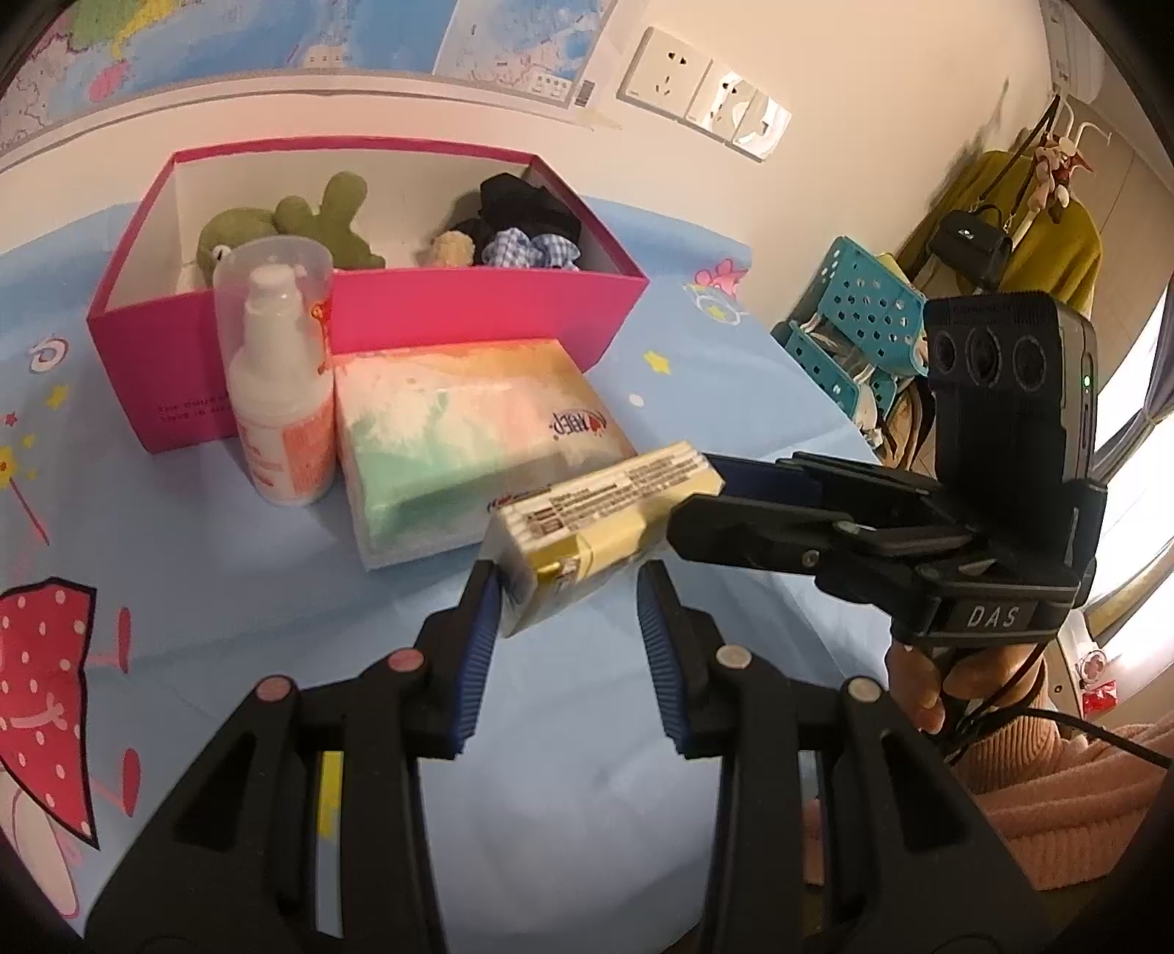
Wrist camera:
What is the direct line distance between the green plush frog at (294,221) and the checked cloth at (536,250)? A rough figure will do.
About 6 in.
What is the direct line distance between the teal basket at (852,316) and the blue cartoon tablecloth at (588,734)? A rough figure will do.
About 34 in.
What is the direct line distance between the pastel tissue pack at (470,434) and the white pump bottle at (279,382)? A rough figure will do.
About 3 in.
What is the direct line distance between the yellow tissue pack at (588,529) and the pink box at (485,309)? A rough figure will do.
About 5 in.
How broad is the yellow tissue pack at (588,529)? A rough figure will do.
It measures about 1 in.
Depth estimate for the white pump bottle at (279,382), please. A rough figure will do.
Around 5 in.
